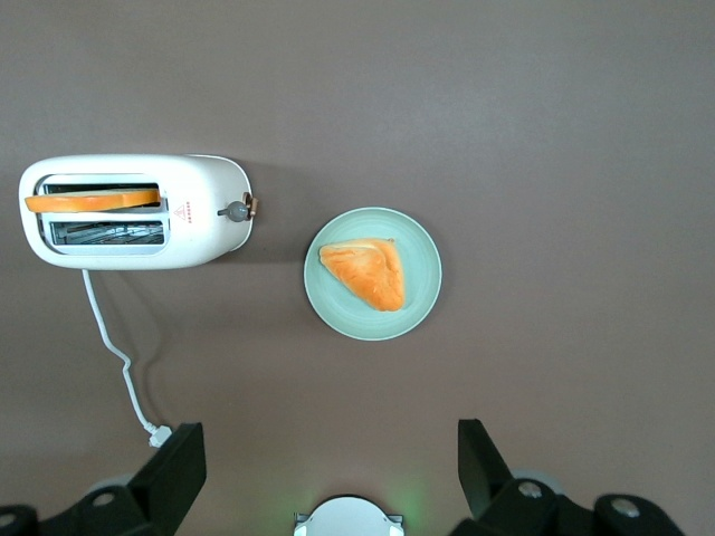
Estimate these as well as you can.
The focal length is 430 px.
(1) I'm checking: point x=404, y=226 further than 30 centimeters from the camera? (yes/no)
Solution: yes
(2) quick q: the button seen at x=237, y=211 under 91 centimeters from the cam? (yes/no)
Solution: yes
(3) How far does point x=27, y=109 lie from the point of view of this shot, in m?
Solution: ~0.604 meters
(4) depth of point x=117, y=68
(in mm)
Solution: ~591 millimeters
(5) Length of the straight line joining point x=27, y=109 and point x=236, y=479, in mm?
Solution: ~649 millimeters
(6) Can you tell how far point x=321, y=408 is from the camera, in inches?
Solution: ~27.2 inches
